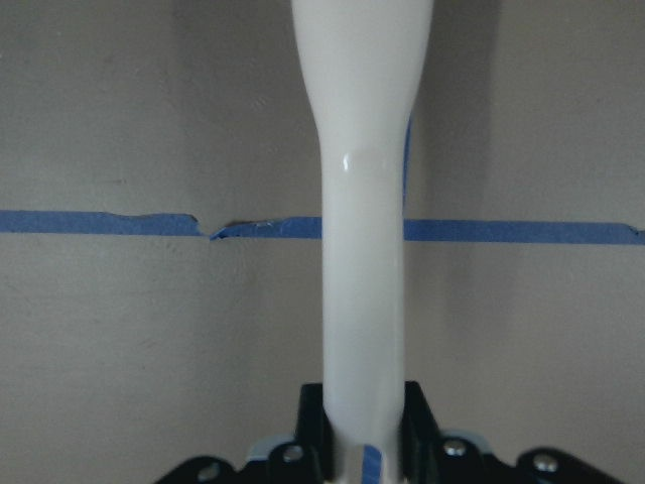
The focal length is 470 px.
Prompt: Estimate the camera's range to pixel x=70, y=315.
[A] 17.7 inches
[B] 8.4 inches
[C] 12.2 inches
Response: B

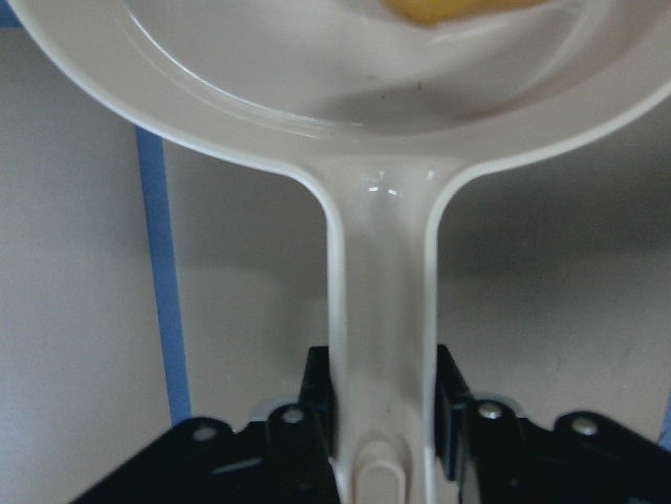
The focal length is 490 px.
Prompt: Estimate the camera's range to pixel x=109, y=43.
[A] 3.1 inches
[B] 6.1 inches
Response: B

